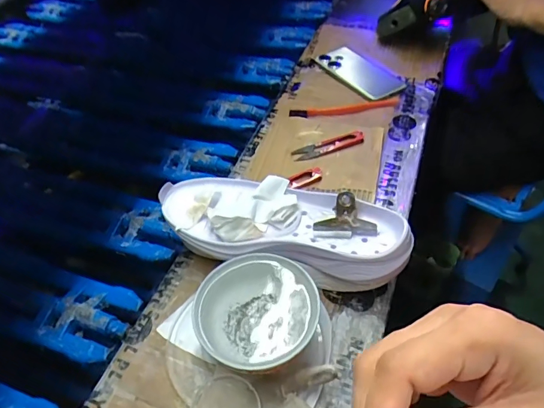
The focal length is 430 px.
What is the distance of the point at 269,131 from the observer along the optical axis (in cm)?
62.6

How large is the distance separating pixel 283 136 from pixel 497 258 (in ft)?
2.369

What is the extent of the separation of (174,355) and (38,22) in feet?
3.418

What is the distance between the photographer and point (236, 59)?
0.869m

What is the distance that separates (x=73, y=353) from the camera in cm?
45.0

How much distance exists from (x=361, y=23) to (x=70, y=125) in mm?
572

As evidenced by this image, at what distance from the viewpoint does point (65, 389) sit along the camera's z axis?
2.024ft

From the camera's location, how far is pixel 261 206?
458 mm

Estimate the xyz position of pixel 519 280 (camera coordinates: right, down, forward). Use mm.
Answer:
(717, 223, 1250)

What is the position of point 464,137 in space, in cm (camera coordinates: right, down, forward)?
(36.1, -12.4, 81.6)

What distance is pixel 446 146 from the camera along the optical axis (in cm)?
83.3

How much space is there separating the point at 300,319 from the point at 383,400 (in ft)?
0.682

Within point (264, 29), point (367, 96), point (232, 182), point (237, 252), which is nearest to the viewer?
point (237, 252)

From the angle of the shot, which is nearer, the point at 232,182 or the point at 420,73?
the point at 232,182

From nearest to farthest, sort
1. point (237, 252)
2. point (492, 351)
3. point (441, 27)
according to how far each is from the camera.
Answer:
point (492, 351) < point (237, 252) < point (441, 27)

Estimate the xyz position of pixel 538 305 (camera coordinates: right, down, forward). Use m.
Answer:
(0.764, 0.291, 1.236)

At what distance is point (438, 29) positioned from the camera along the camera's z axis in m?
0.758

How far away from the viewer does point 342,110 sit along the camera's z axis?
2.122ft

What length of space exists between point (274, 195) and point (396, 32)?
0.460m

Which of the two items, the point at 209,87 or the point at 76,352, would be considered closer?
the point at 76,352

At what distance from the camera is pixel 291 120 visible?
63.0cm

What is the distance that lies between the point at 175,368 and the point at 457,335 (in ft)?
0.960
